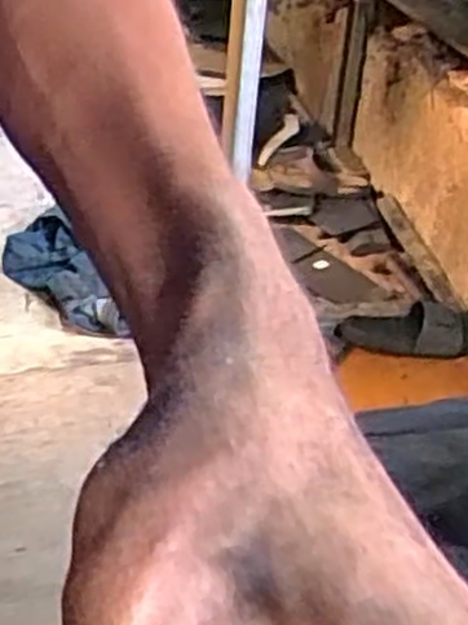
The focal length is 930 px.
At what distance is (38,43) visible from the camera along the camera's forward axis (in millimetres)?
292

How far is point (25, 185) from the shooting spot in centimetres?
274.2

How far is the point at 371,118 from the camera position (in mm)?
2641

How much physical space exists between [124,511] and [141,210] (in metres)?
0.100

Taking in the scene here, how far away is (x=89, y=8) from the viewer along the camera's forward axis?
290 mm

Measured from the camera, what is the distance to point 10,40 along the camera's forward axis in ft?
0.984

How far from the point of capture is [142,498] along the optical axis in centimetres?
15.7

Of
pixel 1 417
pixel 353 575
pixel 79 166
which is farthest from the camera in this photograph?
pixel 1 417

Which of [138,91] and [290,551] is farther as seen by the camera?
[138,91]

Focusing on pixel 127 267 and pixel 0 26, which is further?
pixel 0 26

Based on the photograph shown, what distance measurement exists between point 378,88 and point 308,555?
103.67 inches

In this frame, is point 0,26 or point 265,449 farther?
point 0,26

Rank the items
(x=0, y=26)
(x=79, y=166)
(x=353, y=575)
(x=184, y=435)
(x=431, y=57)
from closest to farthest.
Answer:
(x=353, y=575), (x=184, y=435), (x=79, y=166), (x=0, y=26), (x=431, y=57)

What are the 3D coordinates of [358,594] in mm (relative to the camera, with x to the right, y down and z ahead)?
(19, 42, 143)

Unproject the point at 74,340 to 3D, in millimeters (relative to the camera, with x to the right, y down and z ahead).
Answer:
(-340, 60, 1966)

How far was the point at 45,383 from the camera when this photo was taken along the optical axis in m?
1.821

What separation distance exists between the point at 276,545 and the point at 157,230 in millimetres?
101

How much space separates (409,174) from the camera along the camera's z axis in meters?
2.383

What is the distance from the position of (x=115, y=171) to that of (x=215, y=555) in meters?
0.130

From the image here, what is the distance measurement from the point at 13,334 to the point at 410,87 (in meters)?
1.232

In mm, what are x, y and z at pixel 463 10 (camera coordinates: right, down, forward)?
(569, -750, 2328)

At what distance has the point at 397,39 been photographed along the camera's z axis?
8.645 ft
